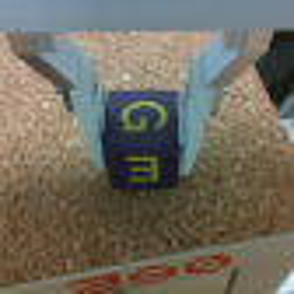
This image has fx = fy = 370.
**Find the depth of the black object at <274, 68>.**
about 997 millimetres

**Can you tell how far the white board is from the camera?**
about 202 millimetres

